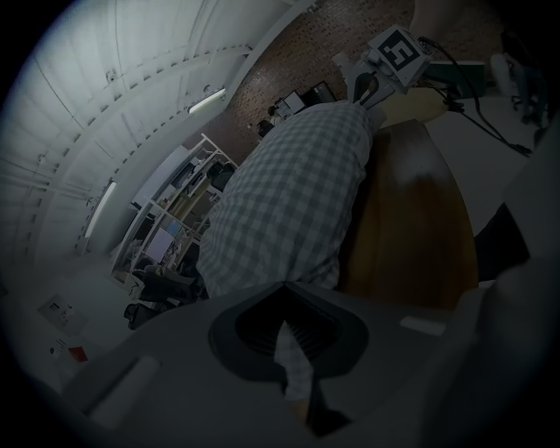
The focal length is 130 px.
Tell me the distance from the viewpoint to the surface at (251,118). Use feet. 10.4
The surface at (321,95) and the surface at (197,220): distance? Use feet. 11.6
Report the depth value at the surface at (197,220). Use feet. 8.4
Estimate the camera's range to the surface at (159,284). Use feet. 3.4
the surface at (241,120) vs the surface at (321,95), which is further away surface at (241,120)
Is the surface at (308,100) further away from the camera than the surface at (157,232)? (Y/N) Y.
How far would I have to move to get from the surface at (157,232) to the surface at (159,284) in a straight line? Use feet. 3.8
